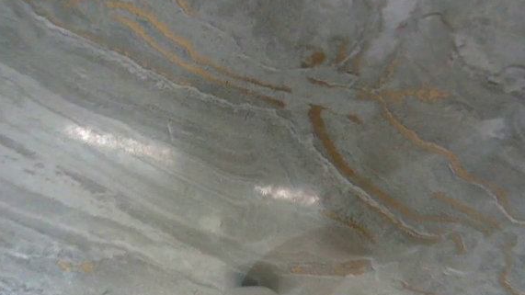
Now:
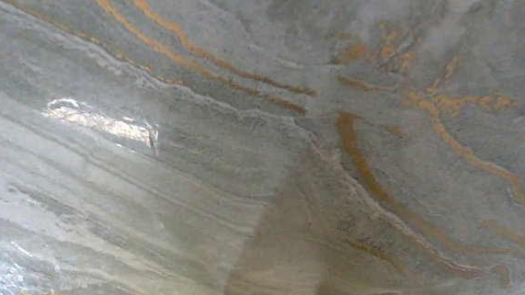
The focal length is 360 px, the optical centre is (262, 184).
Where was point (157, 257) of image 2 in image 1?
[171, 229]
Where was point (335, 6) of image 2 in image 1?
[301, 26]
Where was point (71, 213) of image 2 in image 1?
[103, 192]
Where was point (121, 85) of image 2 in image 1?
[146, 87]
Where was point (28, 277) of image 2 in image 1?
[65, 250]
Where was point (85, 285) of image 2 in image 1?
[111, 256]
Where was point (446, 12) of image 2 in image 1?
[382, 28]
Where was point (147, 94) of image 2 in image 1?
[165, 93]
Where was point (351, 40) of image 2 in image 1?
[315, 50]
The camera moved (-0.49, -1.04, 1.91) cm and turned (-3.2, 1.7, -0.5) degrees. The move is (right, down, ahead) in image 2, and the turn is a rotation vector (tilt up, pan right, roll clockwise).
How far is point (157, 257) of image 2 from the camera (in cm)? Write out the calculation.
Same point in image 1: (171, 229)
Lens distortion: small
Corrected for the turn = (171, 229) rotated by (3.2, -1.7, 0.5) degrees = (160, 208)
Parallax in y = 208 − 257 = -49 px
Pixels from centre = 208 − 184 = 24 px
Depth = (focal length × move down − pixels from centre × move ahead) / parallax = (360 × (-1.04) − 24 × 1.91) / (-49) = (-374.4 − 45.84) / (-49) = -420.24 / (-49) = 8.6 cm
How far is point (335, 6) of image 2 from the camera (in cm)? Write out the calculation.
Same point in image 1: (301, 26)
Lens distortion: small
Corrected for the turn = (301, 26) rotated by (3.2, -1.7, 0.5) degrees = (293, 2)
Parallax in x = 293 − 335 = -42 px
Pixels from centre = 293 − 262 = 31 px
Depth = (focal length × move right − pixels from centre × move ahead) / parallax = (360 × (-0.49) − 31 × 1.91) / (-42) = (-176.4 − 59.21) / (-42) = -235.61 / (-42) = 5.6 cm
